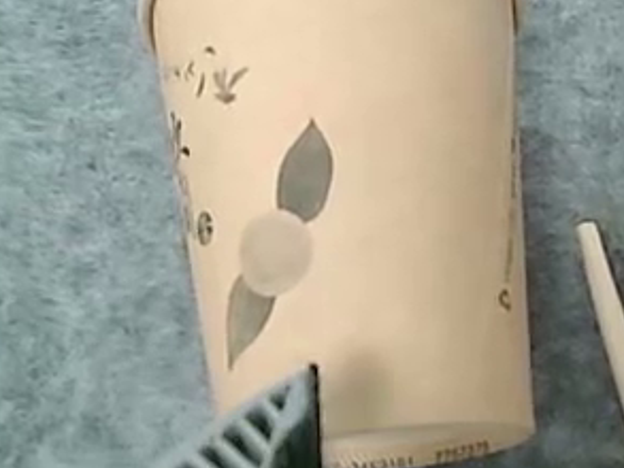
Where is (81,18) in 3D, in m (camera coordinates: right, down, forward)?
(-0.054, -0.051, 0.235)

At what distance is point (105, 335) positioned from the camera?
21.4 centimetres

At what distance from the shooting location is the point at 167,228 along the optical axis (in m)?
0.222

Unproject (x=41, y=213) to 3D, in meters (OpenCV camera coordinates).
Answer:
(-0.060, -0.005, 0.222)

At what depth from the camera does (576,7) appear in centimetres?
22.9

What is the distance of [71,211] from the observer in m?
0.222

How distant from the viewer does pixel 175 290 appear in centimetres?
21.8

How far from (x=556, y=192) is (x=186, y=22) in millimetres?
92

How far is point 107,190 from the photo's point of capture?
224 mm

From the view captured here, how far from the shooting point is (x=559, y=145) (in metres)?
0.219

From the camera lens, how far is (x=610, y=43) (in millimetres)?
225

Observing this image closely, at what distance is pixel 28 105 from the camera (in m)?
0.229

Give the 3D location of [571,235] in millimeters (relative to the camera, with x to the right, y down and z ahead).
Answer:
(58, 0, 212)
